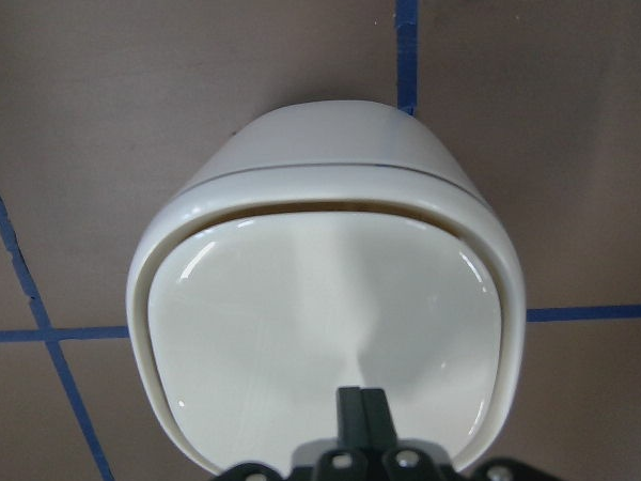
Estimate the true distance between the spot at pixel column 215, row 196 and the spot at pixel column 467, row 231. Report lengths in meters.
The distance is about 0.072 meters.

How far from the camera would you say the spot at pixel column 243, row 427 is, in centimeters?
Looks like 17.6 centimeters.

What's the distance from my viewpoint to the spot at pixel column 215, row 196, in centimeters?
It's 13.9 centimeters away.

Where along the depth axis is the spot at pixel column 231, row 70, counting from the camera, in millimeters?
Roughly 251 millimeters from the viewpoint.

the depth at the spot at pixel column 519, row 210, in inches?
10.9 inches, roughly.

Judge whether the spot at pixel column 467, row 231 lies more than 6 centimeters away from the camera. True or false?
true

